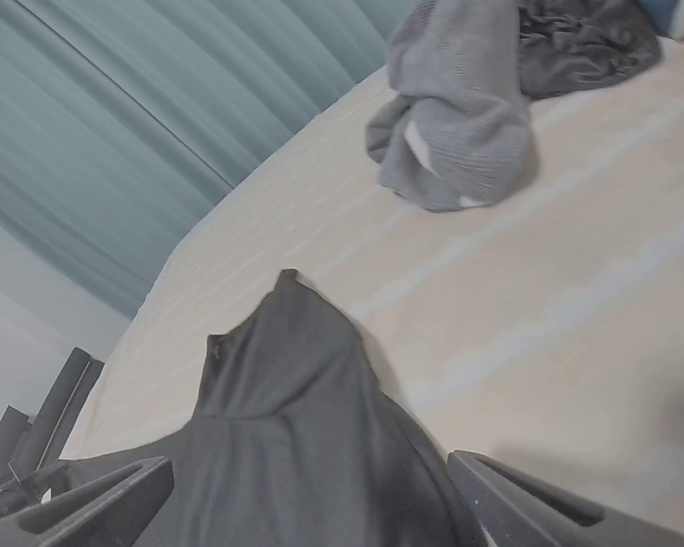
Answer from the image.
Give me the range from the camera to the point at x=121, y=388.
Roughly 20.7 inches.

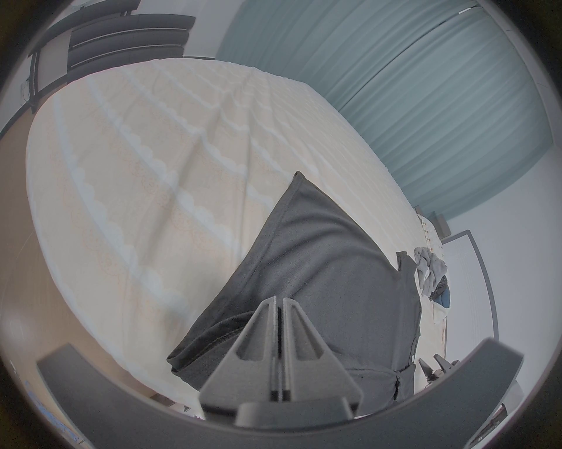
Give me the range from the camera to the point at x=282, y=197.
Roughly 8.3 inches.

